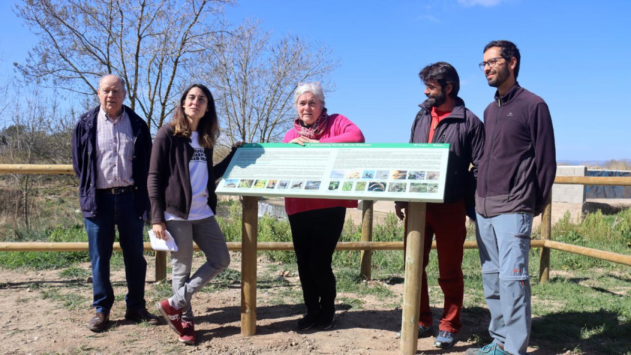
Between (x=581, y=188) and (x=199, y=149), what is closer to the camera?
(x=199, y=149)

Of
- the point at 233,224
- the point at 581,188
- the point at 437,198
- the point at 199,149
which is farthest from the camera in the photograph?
the point at 581,188

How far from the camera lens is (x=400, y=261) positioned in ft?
20.8

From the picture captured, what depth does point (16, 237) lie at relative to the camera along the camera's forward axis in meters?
7.56

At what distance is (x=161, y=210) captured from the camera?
3379mm

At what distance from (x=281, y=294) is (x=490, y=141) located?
112 inches

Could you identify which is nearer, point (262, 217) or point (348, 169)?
point (348, 169)

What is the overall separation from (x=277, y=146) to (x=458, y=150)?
1.40 m

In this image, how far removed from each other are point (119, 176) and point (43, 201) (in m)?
13.9

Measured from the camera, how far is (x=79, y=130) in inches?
149

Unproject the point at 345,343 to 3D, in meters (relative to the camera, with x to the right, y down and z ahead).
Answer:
(0.24, 1.30, 3.62)

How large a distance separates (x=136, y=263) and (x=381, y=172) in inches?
88.5

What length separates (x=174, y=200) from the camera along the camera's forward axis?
3367 mm

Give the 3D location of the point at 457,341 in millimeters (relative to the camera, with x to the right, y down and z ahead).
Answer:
(1131, 1304, 3668)

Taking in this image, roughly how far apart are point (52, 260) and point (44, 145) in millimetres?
11243

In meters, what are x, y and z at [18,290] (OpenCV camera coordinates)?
(-3.16, 1.20, 4.91)

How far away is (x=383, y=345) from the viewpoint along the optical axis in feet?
11.8

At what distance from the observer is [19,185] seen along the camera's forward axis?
12.5 meters

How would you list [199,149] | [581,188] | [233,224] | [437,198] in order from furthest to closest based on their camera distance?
1. [581,188]
2. [233,224]
3. [199,149]
4. [437,198]

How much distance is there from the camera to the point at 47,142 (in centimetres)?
1552

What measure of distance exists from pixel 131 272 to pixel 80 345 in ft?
2.26

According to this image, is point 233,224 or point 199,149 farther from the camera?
point 233,224

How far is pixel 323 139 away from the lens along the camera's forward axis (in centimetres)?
368
